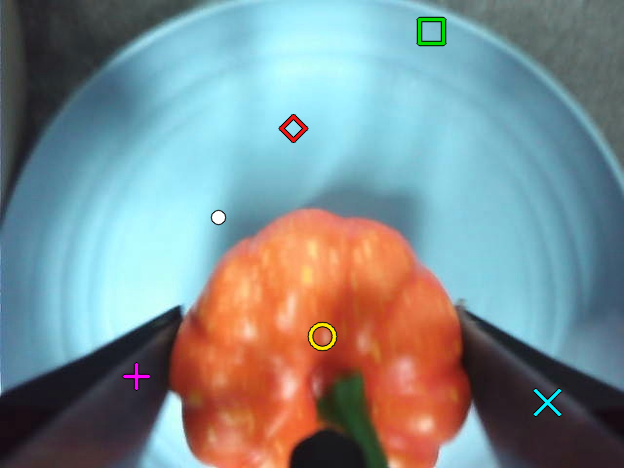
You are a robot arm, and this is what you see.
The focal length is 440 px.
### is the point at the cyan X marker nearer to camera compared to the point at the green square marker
Yep

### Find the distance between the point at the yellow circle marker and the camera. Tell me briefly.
It's about 102 mm away.

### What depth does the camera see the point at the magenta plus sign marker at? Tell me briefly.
101 mm from the camera.

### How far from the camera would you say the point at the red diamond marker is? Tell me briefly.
157 mm from the camera.

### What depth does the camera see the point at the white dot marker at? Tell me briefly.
About 159 mm from the camera.

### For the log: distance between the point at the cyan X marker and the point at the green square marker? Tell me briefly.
108 mm or so.

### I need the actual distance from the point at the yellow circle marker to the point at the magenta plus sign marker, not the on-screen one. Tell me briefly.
My estimate is 43 mm.

